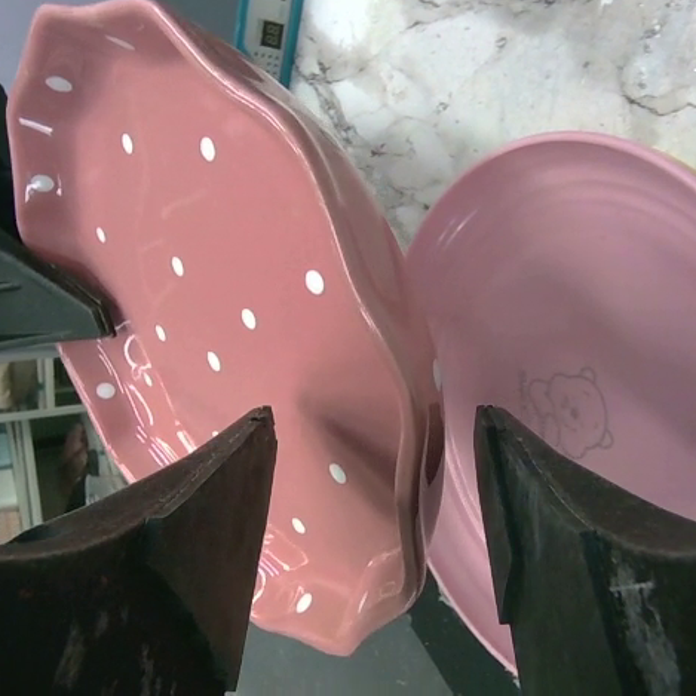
If this photo were printed as a transparency, would the scalloped pink white-dotted plate at (177, 180) appear on the left or right when viewed face-down? Answer: right
Which side of the plain pink plate at (609, 303) do I nudge, right or left, so it ends up closer to the middle of the image? Answer: right
After a vertical flip of this frame, where would the scalloped pink white-dotted plate at (177, 180) appear: right or left? Answer: left
Going by the picture, should the plain pink plate at (609, 303) be shifted left or right to make it less off-centre? Answer: left
